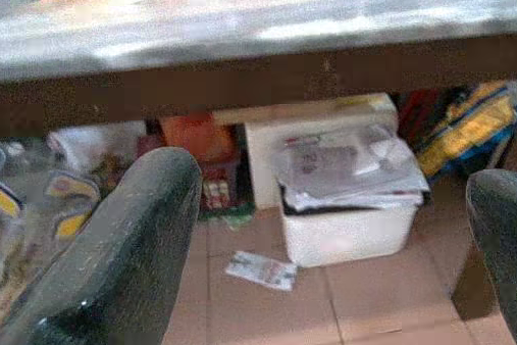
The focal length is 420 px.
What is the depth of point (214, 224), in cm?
107.7
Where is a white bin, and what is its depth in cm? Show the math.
Pixel: (320, 239)
Opposite edges: (285, 235), (407, 237)
Apparent size = √((407 − 285)² + (237 − 235)²) = 122 px
Actual size ≈ 28.7 cm
Depth = focal length × actual size ÷ apparent size = 420 × 28.7 ÷ 122 = 98.8 cm
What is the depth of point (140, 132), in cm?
105.5
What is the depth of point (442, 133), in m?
0.971
